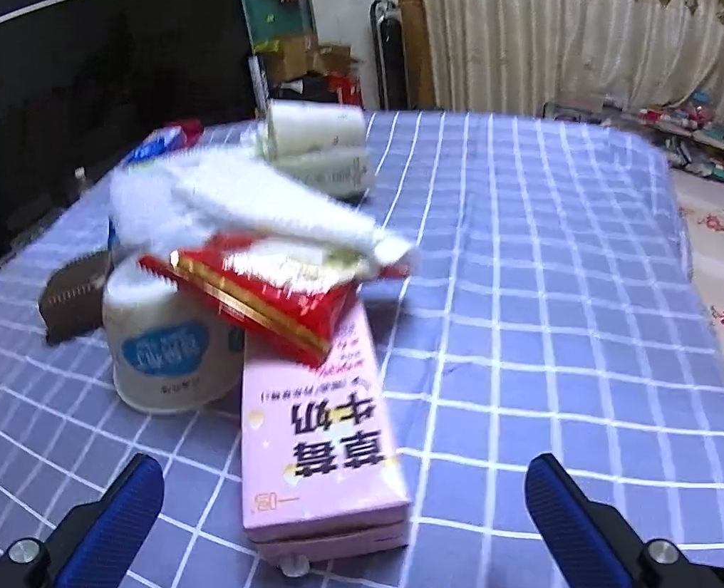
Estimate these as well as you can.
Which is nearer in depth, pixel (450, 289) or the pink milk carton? the pink milk carton
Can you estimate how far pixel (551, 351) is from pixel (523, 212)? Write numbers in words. one hundred forty-six millimetres
